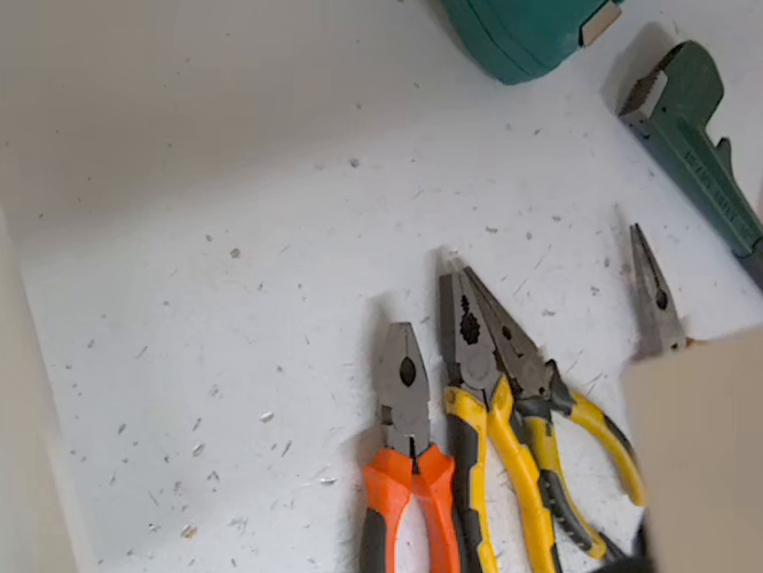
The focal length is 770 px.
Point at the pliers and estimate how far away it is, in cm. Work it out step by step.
Position in the image: (408, 470)
Endpoints: (364, 483), (452, 478)
Apparent size = sqrt((452 - 364)^2 + (483 - 478)^2) = 88 px
Physical size ≈ 4.1 cm
Distance = focal length * physical size / apparent size = 770 * 4.1 / 88 = 35.9 cm
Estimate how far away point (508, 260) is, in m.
0.40
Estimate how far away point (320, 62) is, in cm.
34.8
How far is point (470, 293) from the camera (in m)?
0.37
